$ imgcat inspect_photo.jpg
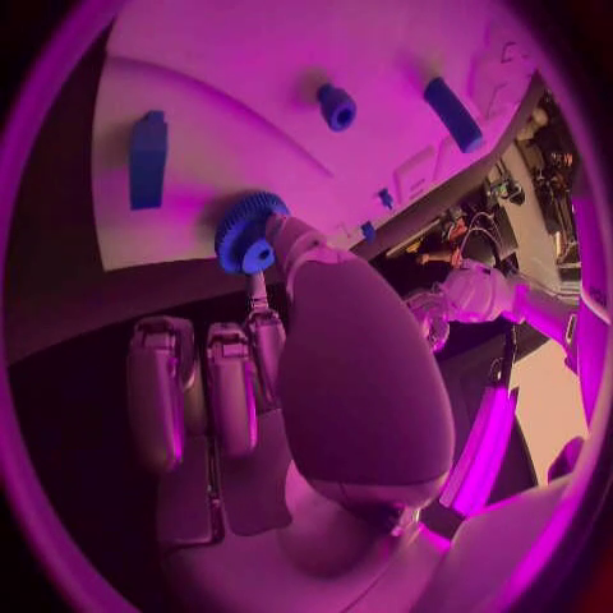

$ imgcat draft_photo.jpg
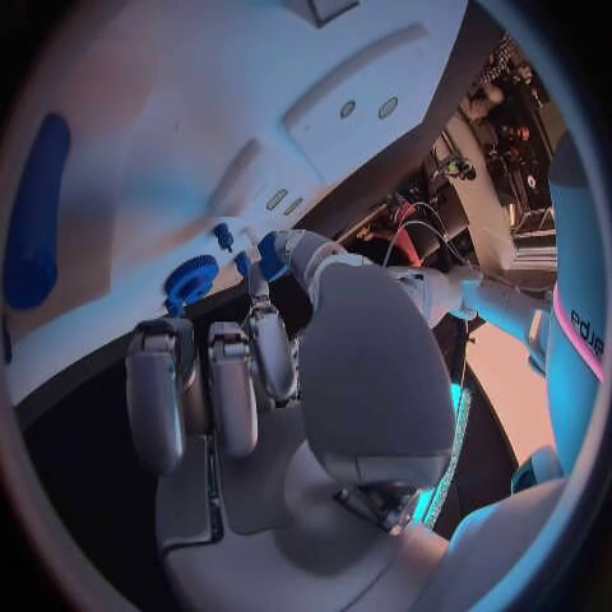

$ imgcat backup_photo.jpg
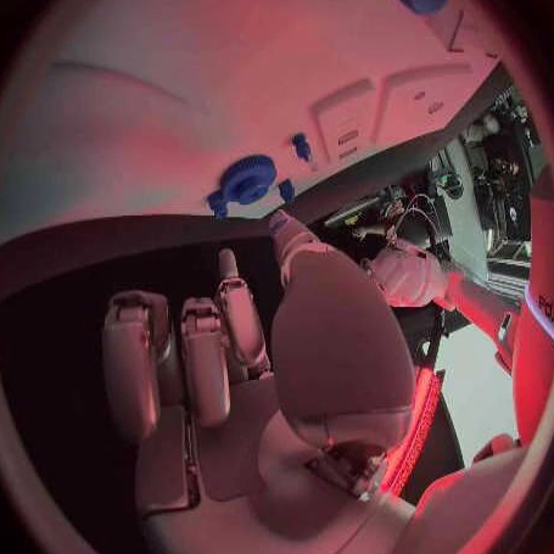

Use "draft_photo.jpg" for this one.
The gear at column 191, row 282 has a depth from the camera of 0.15 meters.
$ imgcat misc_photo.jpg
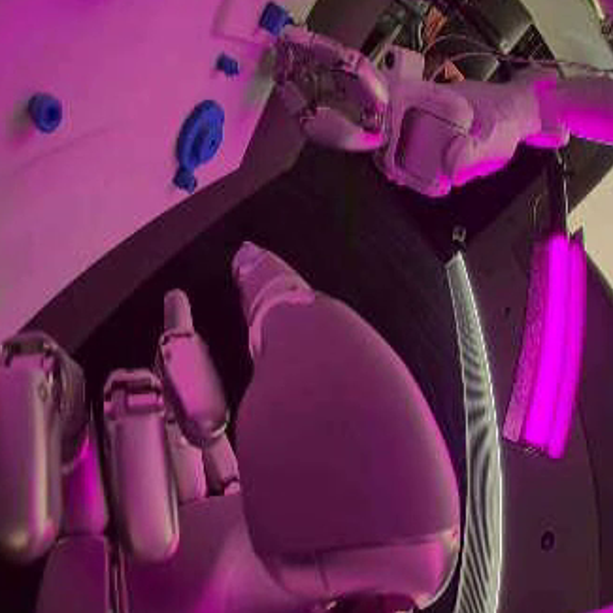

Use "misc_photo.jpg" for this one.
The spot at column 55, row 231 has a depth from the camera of 0.11 meters.
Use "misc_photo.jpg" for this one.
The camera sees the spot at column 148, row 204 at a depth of 0.21 meters.
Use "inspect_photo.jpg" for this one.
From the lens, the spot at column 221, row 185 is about 0.08 meters away.
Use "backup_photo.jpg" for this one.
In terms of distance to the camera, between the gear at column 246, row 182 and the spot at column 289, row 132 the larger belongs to the gear at column 246, row 182.
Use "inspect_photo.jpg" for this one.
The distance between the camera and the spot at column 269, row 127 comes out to 0.07 meters.
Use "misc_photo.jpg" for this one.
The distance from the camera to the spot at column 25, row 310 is 0.11 meters.
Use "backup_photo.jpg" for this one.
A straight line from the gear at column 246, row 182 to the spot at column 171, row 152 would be 0.08 meters long.
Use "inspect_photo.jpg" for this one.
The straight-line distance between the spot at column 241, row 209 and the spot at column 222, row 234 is 0.02 meters.
